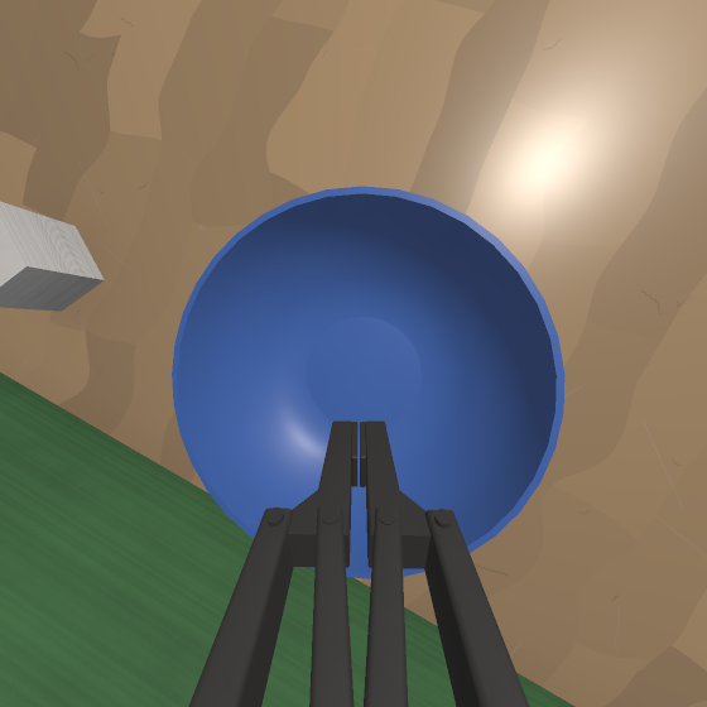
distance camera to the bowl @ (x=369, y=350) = 17.7 cm
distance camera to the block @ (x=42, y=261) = 17.2 cm
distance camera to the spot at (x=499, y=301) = 13.2 cm
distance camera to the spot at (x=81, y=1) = 19.4 cm
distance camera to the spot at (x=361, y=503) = 16.3 cm
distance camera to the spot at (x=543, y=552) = 17.3 cm
